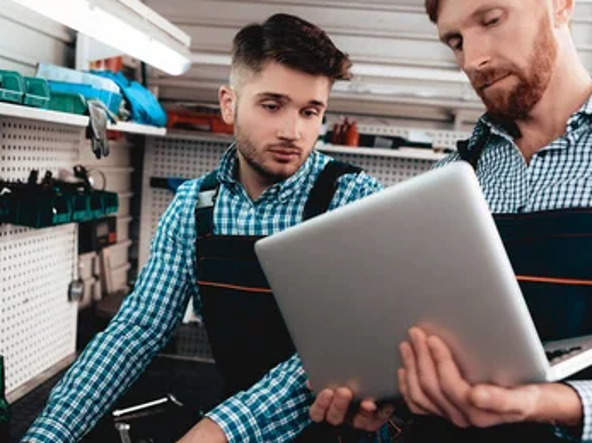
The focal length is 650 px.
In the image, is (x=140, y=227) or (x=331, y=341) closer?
(x=331, y=341)

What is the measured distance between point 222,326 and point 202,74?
2.65 meters

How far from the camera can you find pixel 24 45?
8.34 ft

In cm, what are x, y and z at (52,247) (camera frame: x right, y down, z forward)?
(-97, 11, 257)

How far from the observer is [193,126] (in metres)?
3.56

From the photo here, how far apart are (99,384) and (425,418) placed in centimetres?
70

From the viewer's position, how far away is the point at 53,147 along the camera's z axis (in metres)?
2.56

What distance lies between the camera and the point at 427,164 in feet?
12.5

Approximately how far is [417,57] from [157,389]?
8.53ft

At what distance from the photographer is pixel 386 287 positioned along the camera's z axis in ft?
2.99

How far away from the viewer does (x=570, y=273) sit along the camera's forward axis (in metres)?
1.07

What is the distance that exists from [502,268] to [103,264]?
8.90 ft

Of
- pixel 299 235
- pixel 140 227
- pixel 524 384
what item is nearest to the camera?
pixel 524 384

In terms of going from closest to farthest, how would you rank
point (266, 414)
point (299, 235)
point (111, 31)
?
point (299, 235) → point (266, 414) → point (111, 31)

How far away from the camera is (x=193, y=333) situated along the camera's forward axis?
2945 mm

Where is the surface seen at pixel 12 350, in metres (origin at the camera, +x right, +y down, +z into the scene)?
(-1.00, 0.46, 2.26)

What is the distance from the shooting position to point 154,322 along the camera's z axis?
1.56 meters

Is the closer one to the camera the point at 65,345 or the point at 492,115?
the point at 492,115

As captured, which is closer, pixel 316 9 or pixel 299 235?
pixel 299 235

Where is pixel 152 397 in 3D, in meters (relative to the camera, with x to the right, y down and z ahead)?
(-0.48, 0.59, 2.12)

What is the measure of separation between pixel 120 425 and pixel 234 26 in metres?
2.95

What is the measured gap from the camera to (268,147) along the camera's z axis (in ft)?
5.39

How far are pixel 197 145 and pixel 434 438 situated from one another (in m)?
2.88
